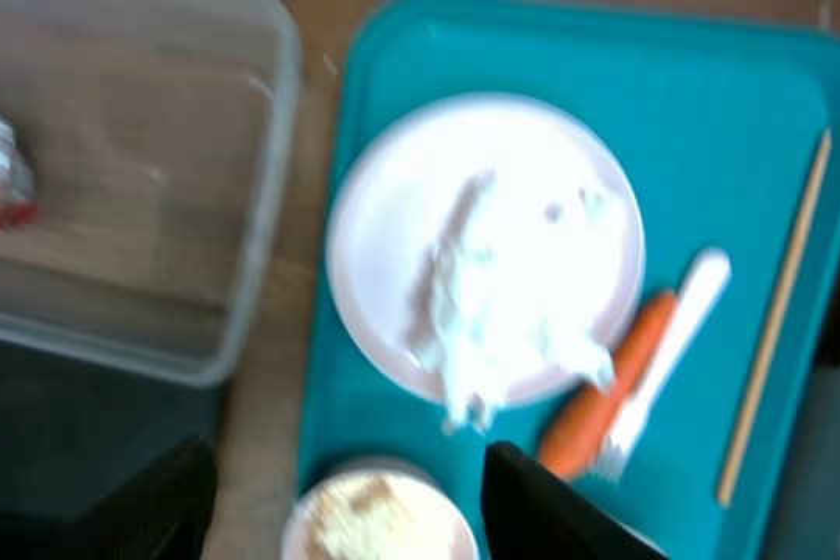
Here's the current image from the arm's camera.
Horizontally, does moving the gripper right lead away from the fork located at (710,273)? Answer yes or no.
no
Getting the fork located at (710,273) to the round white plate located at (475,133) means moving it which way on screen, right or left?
left
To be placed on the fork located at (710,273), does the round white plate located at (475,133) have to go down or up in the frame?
down
